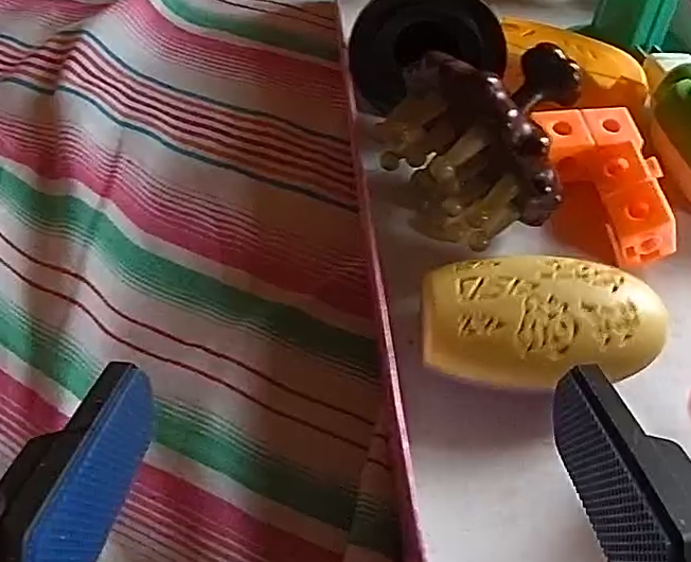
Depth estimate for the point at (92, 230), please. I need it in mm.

200 millimetres or so.

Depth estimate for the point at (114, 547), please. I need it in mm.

157 millimetres or so.

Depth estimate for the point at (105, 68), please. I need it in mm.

249 millimetres or so.

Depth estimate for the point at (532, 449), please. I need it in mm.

172 millimetres or so.

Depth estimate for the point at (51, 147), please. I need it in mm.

226 millimetres or so.

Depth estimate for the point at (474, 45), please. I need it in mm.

213 millimetres or so.

